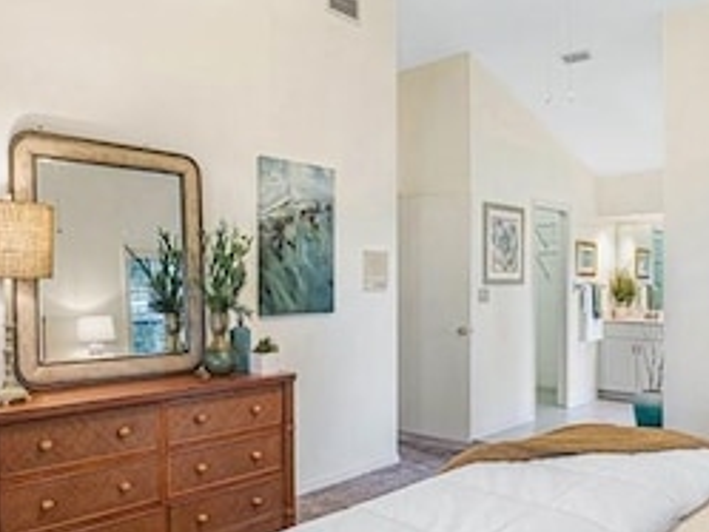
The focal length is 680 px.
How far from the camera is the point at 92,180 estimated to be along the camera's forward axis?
2893 millimetres

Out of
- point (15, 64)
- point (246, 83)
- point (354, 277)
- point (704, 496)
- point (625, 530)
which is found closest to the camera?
point (625, 530)

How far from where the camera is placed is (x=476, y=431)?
208 inches

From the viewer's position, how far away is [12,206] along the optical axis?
2.38 m

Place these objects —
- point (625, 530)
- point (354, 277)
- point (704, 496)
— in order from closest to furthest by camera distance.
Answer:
point (625, 530) < point (704, 496) < point (354, 277)

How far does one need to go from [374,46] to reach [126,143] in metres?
1.93

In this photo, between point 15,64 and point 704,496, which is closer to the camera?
point 704,496

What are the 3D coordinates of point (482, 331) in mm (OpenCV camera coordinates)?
(989, 527, 5401)

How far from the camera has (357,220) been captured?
13.8ft

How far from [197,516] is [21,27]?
2.12 metres

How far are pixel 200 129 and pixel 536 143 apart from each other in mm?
3589

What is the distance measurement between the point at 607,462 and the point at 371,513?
0.78 metres

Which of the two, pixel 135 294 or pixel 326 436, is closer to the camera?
pixel 135 294

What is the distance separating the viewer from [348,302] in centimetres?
414

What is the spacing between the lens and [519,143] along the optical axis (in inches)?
229

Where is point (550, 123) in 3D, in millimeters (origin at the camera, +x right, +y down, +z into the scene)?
(1695, -1236, 6073)

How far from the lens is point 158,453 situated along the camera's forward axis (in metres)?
2.61

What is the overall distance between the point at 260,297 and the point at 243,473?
1.01m

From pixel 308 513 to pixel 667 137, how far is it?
3.13 metres

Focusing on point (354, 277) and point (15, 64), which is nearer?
point (15, 64)

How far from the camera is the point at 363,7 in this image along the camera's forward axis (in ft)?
14.0

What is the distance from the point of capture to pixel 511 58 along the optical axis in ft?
17.0

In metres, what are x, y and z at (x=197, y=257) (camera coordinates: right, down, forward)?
(-0.78, -0.04, 3.28)
